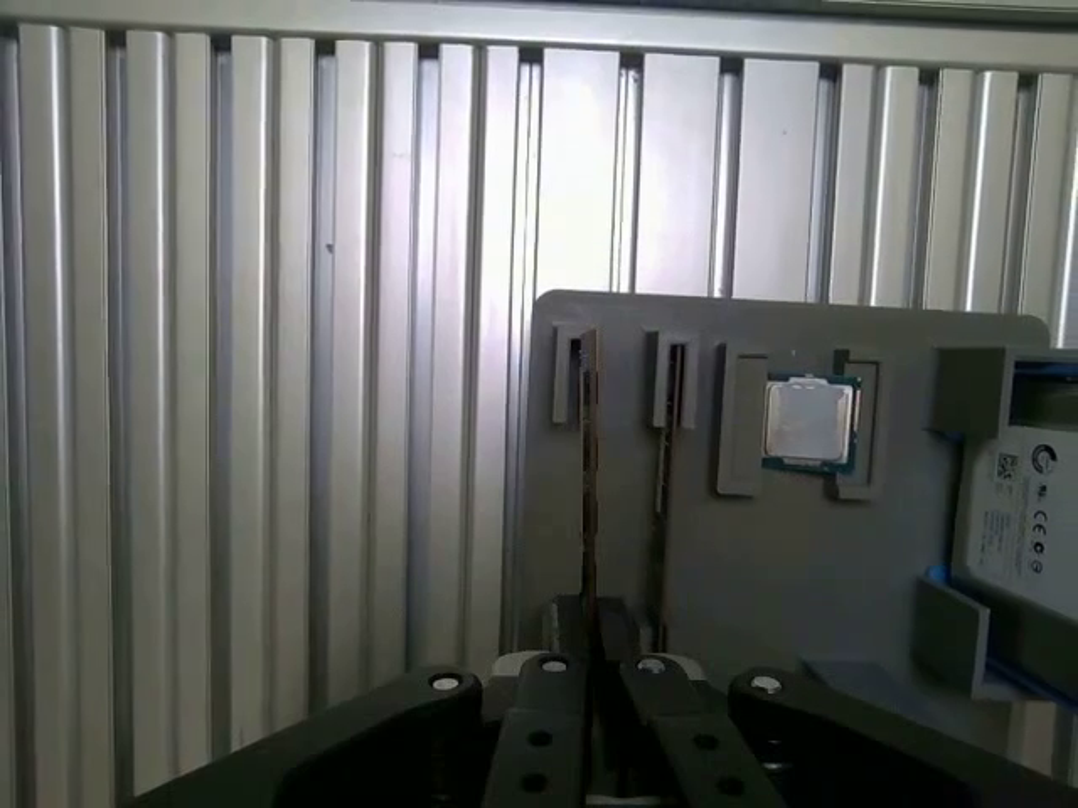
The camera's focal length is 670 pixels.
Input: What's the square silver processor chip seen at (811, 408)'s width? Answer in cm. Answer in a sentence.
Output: Measured across, the square silver processor chip seen at (811, 408) comes to 3.2 cm.
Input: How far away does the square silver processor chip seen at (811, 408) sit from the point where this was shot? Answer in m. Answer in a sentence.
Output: The camera sees the square silver processor chip seen at (811, 408) at a depth of 0.250 m.
